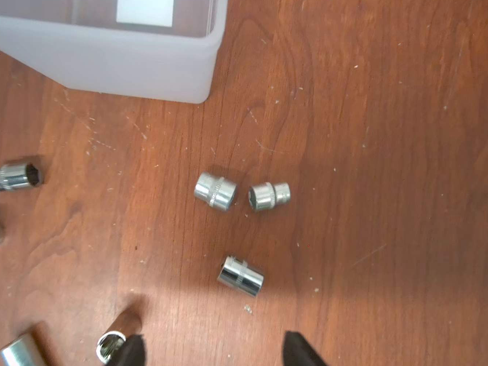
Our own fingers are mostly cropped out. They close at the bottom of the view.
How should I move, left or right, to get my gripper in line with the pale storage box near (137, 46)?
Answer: left
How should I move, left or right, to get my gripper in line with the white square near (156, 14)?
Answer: left
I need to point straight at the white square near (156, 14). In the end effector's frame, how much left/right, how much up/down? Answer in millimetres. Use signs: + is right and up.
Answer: [-40, 122]
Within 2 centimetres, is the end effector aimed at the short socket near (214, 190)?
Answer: No
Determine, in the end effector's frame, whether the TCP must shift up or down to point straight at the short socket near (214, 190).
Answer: up
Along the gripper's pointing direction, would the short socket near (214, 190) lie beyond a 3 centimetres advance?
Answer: Yes
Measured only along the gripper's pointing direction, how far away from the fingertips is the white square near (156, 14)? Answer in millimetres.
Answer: 130
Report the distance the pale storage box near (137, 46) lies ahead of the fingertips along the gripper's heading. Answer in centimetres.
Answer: 4.1
